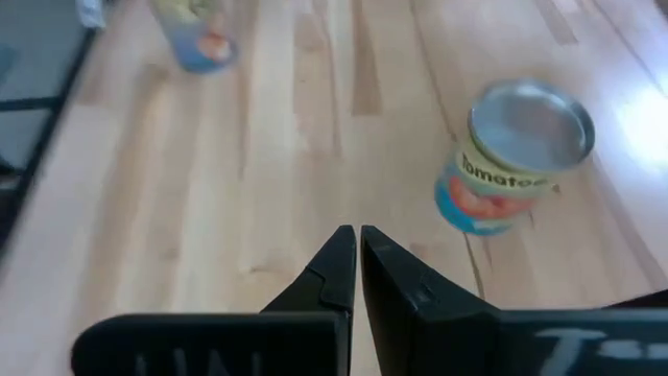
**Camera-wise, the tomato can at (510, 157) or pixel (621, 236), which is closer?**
Depth-wise, of the tomato can at (510, 157) and pixel (621, 236), the nearer is the tomato can at (510, 157).

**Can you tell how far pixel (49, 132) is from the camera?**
Pixel (49, 132) appears at a camera distance of 13.0 inches.

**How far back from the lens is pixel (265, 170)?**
In camera coordinates, pixel (265, 170) has a depth of 11.7 inches.

